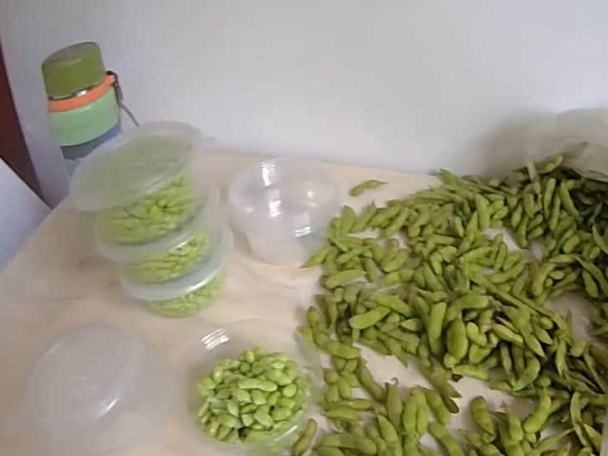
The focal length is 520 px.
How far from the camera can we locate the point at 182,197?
397 millimetres

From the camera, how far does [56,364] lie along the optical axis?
422 mm

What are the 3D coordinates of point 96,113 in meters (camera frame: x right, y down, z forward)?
(-0.227, -0.128, 0.519)

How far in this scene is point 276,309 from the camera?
0.521m

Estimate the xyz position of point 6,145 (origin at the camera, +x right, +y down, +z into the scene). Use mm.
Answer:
(-474, -146, 711)

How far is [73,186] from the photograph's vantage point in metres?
0.396

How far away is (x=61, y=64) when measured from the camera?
46.8 centimetres

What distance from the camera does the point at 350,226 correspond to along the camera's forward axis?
59.1 cm

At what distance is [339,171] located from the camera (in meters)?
0.699

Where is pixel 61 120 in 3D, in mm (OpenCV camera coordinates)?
(-266, -122, 509)

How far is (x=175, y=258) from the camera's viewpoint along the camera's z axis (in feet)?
1.422

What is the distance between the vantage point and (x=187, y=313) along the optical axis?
49.1 centimetres
